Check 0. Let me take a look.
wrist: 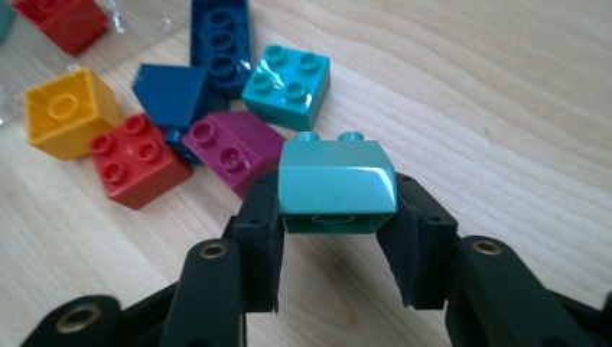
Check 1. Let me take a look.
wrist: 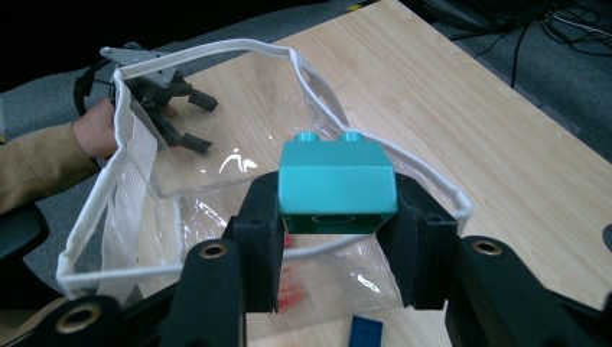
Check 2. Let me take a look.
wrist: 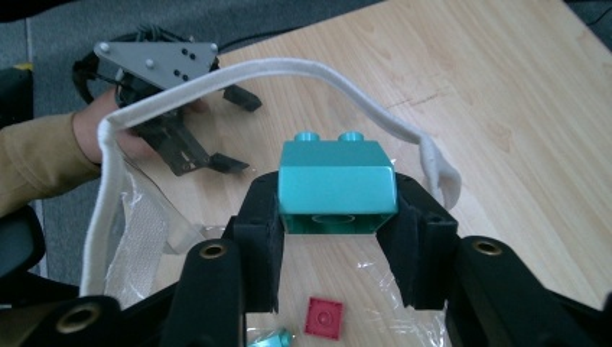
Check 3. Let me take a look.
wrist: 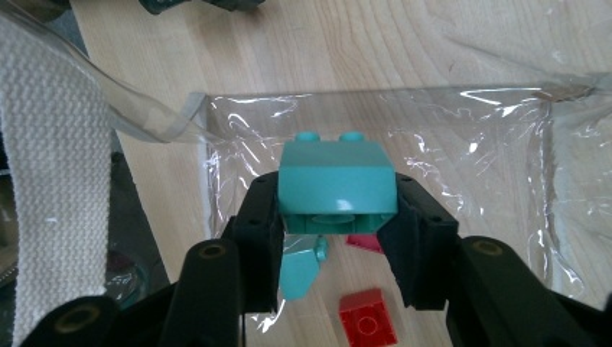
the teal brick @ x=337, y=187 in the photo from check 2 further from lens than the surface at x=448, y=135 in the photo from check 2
No.
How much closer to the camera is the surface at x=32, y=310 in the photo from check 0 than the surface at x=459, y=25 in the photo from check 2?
0.271 m.
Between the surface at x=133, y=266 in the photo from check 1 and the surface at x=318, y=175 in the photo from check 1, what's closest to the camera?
The surface at x=318, y=175 in the photo from check 1.
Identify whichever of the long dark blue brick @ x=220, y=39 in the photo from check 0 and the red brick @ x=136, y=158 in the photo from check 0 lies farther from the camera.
The long dark blue brick.
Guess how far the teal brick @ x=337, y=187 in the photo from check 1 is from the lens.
0.089 m.
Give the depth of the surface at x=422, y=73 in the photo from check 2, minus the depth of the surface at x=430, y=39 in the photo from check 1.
-0.179 m.
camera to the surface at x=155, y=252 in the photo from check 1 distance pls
0.377 m.
